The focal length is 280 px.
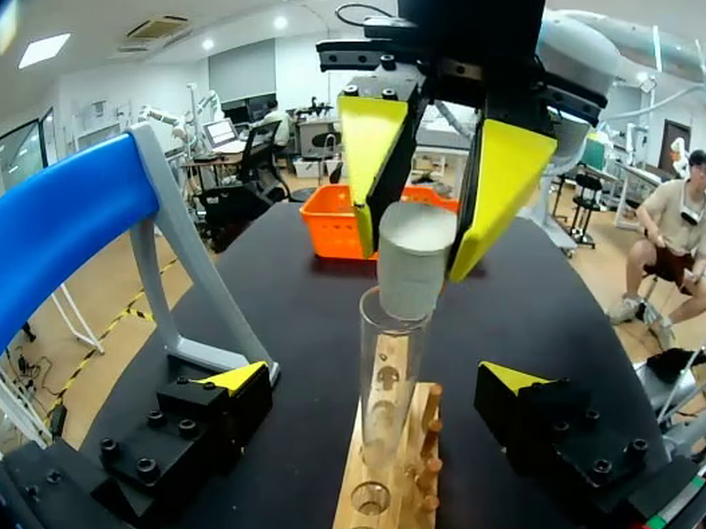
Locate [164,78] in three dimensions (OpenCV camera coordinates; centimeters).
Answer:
(-355.9, -339.0, 351.4)

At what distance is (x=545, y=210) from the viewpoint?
6.673 feet

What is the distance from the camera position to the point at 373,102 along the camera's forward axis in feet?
0.295

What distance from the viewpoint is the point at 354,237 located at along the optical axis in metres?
0.461

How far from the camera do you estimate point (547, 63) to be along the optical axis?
82 millimetres

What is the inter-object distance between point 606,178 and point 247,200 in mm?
2693

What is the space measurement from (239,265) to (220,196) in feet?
4.227

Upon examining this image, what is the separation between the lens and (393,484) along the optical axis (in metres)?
0.176

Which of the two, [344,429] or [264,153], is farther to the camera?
[264,153]

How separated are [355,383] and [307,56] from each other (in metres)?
5.658

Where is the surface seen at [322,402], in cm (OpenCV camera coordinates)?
(-3.3, 14.0, 26.4)

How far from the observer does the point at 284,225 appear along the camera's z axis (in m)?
0.615

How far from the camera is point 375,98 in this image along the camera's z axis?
9.1 cm

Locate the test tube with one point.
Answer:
(391, 315)

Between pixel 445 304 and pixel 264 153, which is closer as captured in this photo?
pixel 445 304

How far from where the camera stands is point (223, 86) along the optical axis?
475.5cm

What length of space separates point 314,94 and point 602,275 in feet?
17.102

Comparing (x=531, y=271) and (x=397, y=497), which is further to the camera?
(x=531, y=271)
